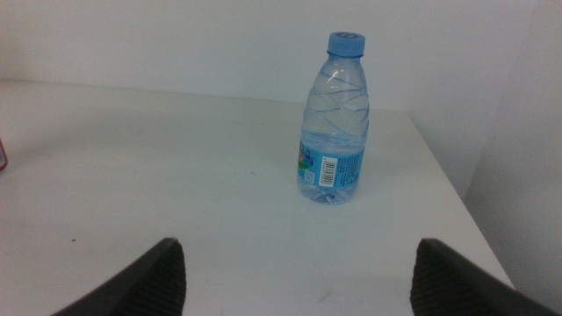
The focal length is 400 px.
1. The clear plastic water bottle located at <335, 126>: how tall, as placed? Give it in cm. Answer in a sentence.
It stands 16.4 cm high.
